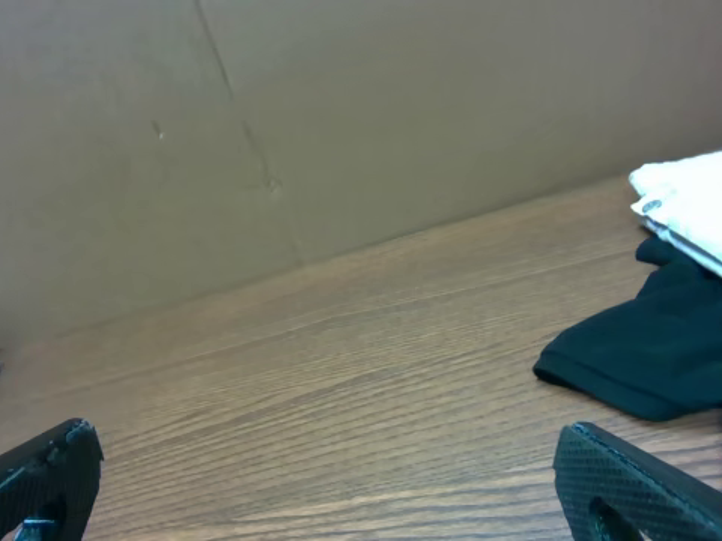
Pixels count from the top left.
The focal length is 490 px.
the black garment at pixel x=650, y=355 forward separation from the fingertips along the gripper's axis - 186 mm
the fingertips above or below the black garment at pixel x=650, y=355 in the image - Below
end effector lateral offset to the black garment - Right 204 mm
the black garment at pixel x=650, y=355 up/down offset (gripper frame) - Down 106 mm
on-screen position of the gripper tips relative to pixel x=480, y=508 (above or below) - Above
